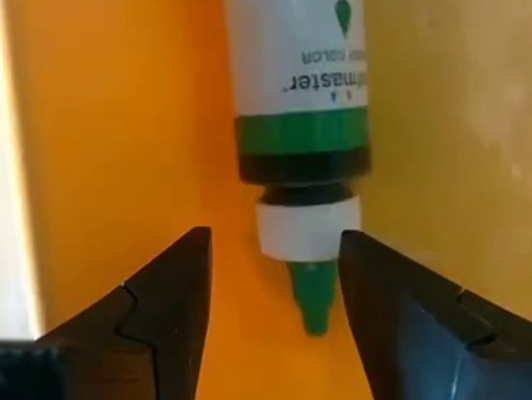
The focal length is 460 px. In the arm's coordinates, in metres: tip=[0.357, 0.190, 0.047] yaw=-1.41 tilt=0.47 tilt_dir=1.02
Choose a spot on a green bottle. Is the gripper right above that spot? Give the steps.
Green bottle: pixel (298, 83)
Going straight down, the gripper lands at: (289, 252)
Gap right in the picture ≈ 0.003 m
Gap up in the picture ≈ 0.040 m
Picture right, in the arm's axes = (cos(yaw), sin(yaw)) = (cos(-1.41), sin(-1.41)) = (0.160, -0.987)
Picture up, in the arm's axes = (-sin(yaw), cos(yaw)) = (0.987, 0.160)
Move = gap right · picture right + gap up · picture up = 0.003 · (0.160, -0.987) + 0.040 · (0.987, 0.160) = (0.040, 0.003) m
New position = tip + move = (0.357, 0.190) + (0.040, 0.003) = (0.397, 0.193) m
Length of the move = √(0.040² + 0.003²) = 0.040 m
Lined up (within 0.02 m)? 0.040 ≥ 0.02, so no
